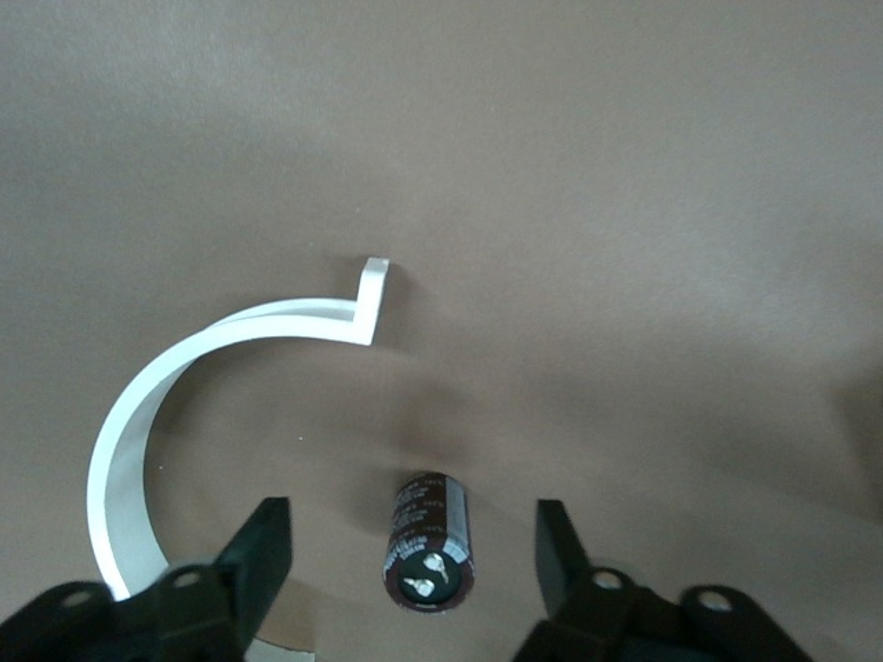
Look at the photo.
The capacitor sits 7 inches from the camera.
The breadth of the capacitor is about 1 inch.
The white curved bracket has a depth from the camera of 7 inches.
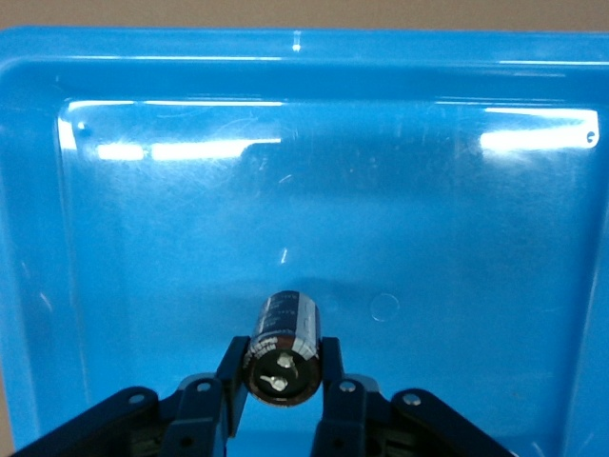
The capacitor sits 5 inches from the camera.
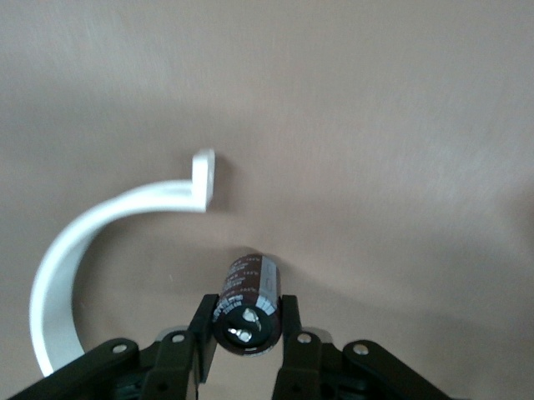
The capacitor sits 5 inches from the camera.
